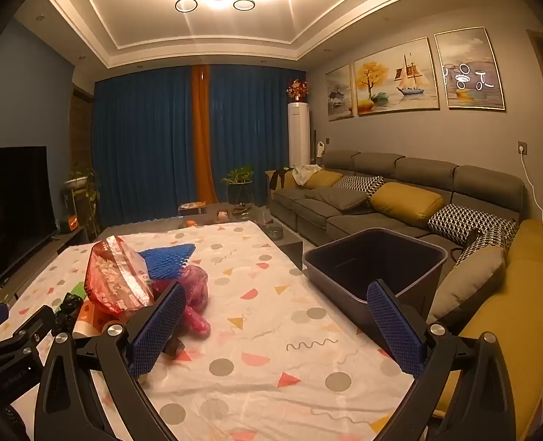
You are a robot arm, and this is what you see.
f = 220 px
I want the one farther from the camera, point x=104, y=126 or point x=216, y=299.
Answer:
Point x=104, y=126
Would point x=213, y=83 be farther from the viewpoint than point x=435, y=130? Answer yes or no.
Answer:
Yes
How far is point x=133, y=212 from where the picture was taken?
Answer:
2.96 meters
